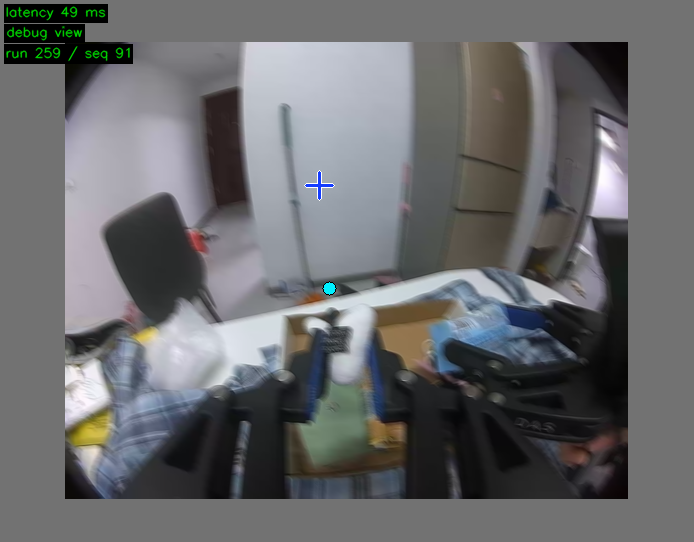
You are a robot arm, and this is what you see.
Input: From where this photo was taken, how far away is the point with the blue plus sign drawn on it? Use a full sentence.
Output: Along the camera's viewing axis, the point with the blue plus sign drawn on it is 1.12 meters out.
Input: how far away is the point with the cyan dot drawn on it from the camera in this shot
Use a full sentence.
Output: The depth of the point with the cyan dot drawn on it is 1.50 meters.
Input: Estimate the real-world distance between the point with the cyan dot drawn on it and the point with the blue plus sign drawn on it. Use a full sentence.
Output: The estimated distance from the point with the blue plus sign drawn on it to the point with the cyan dot drawn on it is 0.70 meters.
